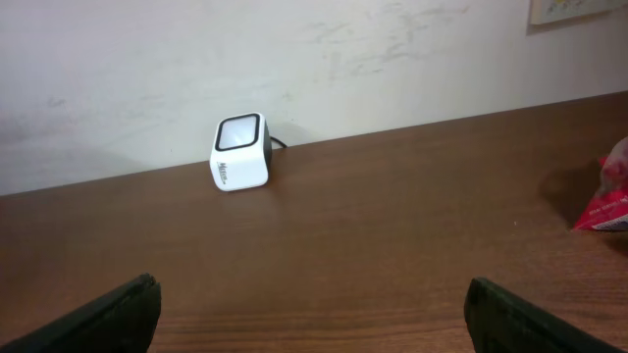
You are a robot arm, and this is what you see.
[request] What forward distance along the gripper's pointing direction separates the fingertips from the red crinkly plastic snack packet at pixel [604, 216]?
[reply] about 18.2 cm
[request] how far left-right is the red crinkly plastic snack packet at pixel [604, 216] relative to the hand
[reply] right: 27.2 cm
